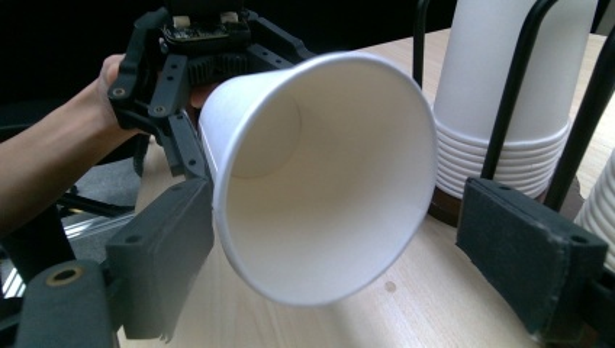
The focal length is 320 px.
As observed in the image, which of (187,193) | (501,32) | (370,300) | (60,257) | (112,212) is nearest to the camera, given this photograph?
(187,193)

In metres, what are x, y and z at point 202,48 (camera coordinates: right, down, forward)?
(-0.058, -0.069, 0.173)

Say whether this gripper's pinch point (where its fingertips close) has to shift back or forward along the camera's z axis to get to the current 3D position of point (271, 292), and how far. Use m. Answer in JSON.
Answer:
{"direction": "back", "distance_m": 0.023}

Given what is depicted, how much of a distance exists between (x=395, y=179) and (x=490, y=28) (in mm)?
92

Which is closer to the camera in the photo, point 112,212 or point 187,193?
point 187,193

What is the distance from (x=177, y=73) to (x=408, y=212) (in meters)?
0.128

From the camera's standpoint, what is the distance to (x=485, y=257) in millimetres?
86

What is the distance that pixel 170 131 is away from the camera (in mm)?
137

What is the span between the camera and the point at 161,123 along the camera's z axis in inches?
5.45

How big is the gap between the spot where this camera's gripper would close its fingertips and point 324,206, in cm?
2.3

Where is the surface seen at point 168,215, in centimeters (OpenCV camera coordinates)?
(-2.8, 0.8, 6.3)

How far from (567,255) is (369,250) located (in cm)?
5.9

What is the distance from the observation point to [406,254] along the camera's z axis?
0.604 ft

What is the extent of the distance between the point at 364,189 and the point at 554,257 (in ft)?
0.225

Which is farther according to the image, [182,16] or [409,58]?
[409,58]

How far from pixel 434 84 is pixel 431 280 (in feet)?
0.893

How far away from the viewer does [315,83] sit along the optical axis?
0.117m

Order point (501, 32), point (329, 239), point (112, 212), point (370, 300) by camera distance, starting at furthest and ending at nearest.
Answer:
point (112, 212) > point (370, 300) > point (501, 32) > point (329, 239)

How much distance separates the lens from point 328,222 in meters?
0.127

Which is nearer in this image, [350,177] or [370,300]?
[350,177]

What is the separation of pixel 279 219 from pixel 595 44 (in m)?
0.493

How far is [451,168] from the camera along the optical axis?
19.0 cm

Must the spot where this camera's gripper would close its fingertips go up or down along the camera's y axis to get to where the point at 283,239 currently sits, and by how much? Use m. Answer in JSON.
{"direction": "down", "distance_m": 0.019}

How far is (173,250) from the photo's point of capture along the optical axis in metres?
0.062

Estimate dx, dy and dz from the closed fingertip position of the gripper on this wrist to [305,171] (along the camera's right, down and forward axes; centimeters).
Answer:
(-1.0, -0.7, 4.0)

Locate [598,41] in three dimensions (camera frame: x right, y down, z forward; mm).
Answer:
(373, -170, 402)

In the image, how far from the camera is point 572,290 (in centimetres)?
6.5
